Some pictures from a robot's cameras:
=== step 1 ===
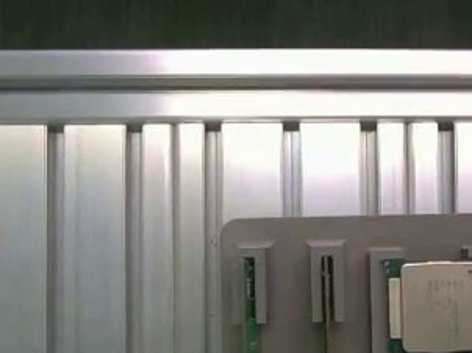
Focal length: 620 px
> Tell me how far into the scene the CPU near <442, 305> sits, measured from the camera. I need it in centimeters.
27.7
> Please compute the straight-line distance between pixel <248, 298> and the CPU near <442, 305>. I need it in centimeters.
9.2
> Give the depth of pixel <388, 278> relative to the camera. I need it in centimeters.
28.4
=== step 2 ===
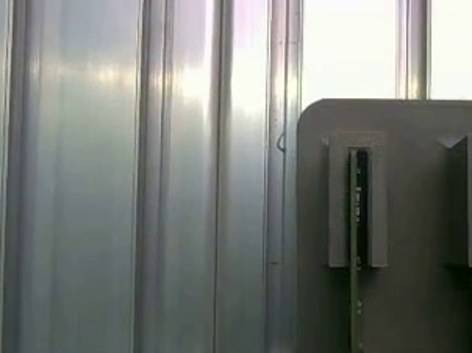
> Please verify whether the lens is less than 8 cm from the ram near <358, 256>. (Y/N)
N
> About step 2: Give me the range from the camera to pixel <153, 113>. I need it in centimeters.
19.9
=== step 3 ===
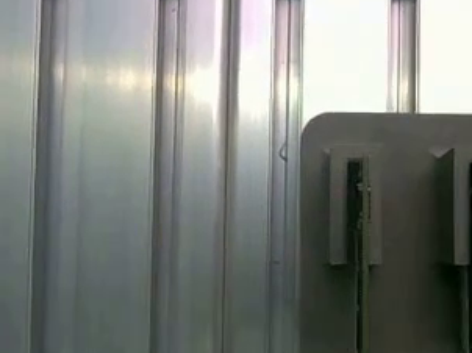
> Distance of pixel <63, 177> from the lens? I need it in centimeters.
21.9
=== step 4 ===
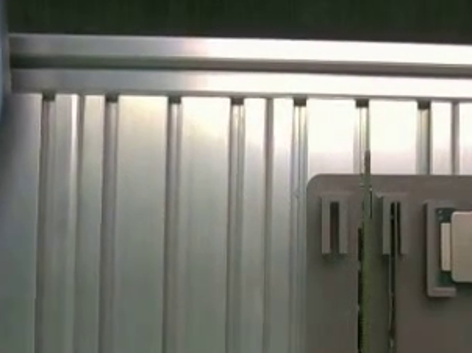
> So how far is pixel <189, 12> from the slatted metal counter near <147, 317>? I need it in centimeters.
98.3
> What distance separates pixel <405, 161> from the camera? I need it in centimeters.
38.3
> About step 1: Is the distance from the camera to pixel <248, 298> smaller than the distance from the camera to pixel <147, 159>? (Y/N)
Y
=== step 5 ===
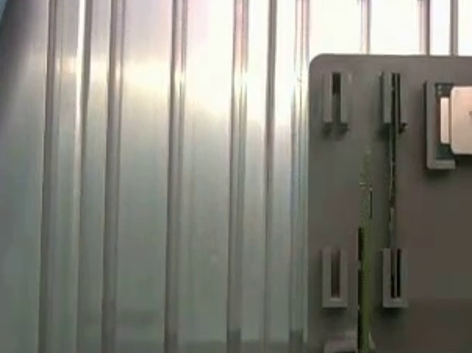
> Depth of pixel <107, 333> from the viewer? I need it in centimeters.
39.9
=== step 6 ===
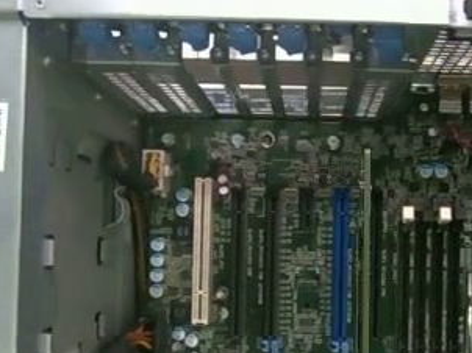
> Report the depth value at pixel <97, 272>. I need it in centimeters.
32.4
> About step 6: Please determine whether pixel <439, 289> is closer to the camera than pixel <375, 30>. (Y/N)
N
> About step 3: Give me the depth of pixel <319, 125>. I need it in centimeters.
20.3
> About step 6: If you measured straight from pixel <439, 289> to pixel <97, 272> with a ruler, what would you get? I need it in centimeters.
19.6
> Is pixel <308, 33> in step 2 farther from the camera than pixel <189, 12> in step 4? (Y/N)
N
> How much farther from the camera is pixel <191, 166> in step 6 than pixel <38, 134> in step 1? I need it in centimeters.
5.3
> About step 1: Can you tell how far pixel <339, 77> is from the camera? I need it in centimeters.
31.8
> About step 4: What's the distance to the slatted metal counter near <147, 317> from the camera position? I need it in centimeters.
39.2
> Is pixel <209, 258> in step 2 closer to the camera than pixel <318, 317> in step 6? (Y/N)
Y
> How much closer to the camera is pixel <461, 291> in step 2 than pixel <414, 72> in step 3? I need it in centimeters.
3.7
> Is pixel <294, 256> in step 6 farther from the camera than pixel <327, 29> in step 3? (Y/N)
Y
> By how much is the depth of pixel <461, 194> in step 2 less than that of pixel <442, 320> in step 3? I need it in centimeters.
2.6
